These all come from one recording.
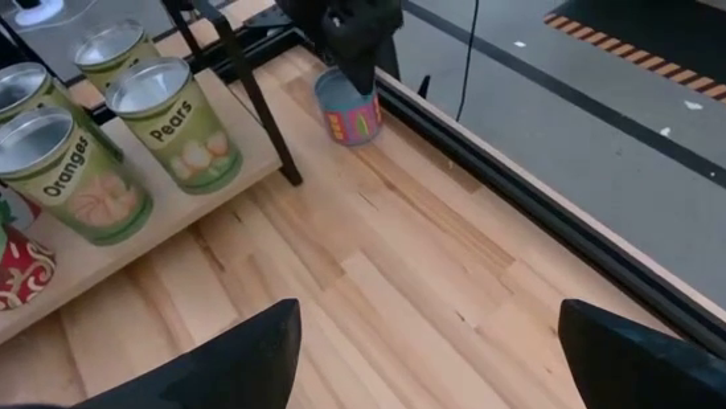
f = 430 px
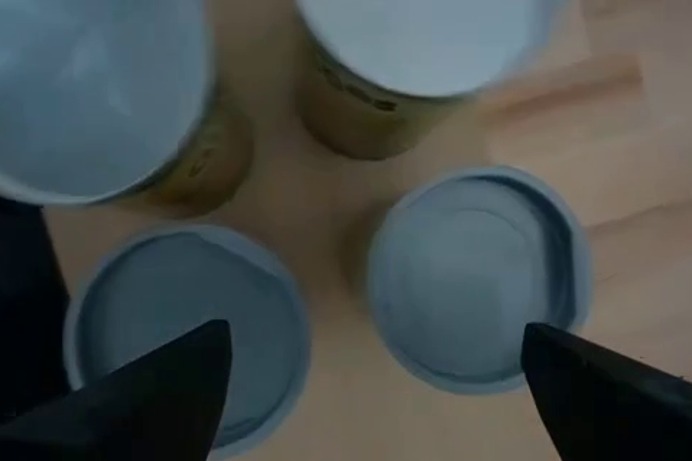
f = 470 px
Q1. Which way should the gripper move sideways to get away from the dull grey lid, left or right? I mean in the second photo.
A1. left

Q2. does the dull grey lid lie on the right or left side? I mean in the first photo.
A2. left

